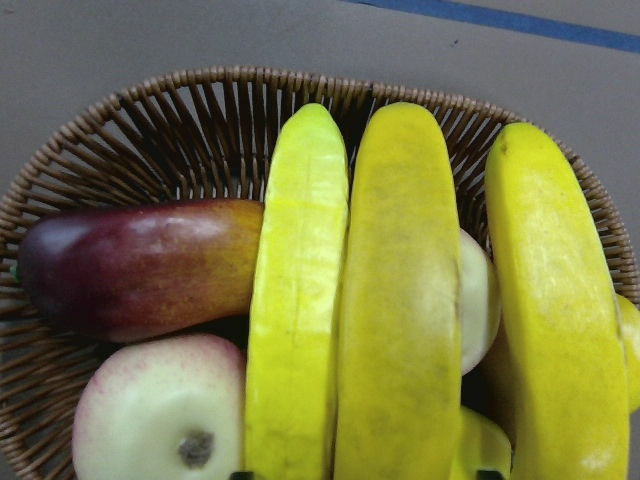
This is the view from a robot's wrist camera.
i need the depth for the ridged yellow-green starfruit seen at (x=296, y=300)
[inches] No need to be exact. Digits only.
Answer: 6
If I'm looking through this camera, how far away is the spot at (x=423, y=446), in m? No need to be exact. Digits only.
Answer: 0.13
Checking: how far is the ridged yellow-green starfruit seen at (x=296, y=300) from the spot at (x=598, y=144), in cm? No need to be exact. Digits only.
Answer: 22
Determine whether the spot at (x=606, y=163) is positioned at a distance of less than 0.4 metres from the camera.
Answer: yes
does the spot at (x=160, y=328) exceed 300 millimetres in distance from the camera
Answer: no
